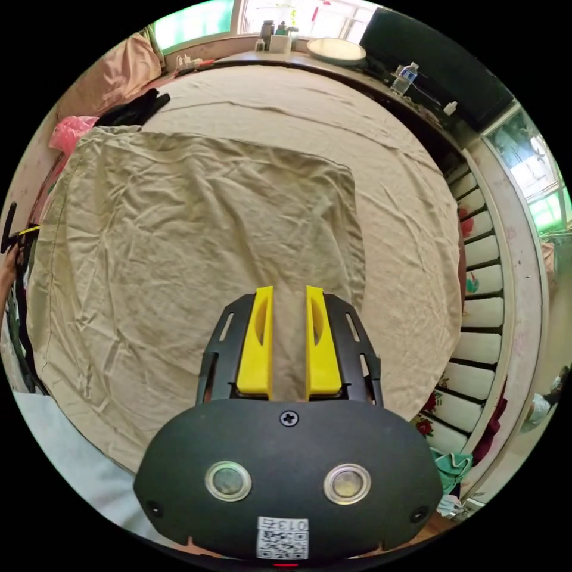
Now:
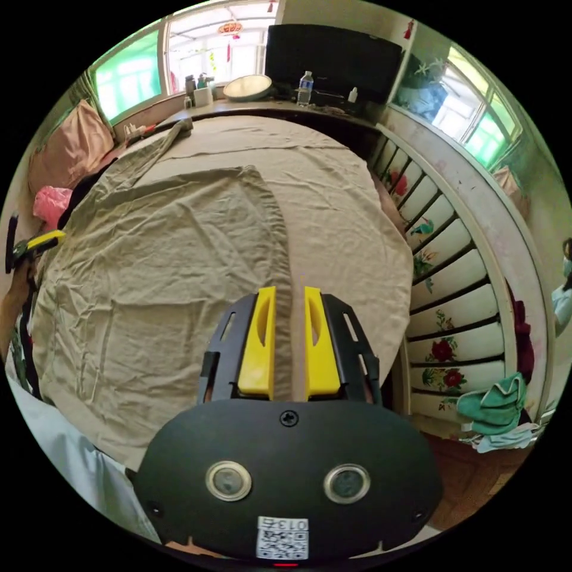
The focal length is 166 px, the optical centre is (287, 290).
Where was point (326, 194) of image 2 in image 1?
[420, 243]
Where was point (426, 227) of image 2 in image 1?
[470, 285]
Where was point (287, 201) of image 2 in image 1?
[381, 239]
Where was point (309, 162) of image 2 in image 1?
[408, 181]
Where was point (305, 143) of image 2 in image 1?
[404, 149]
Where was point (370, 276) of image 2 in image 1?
[421, 363]
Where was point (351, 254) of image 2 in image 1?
[418, 336]
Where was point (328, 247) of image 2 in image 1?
[403, 324]
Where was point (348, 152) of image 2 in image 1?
[442, 180]
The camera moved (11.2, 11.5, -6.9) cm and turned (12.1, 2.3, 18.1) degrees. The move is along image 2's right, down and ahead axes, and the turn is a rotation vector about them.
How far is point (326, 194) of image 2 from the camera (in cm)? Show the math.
Same point in image 1: (420, 243)
Lens distortion: too large to triangulate
Depth by eye ≈ 33.7 cm
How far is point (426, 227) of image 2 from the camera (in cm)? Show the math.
Same point in image 1: (470, 285)
Lens distortion: too large to triangulate
Depth by eye ≈ 56.7 cm
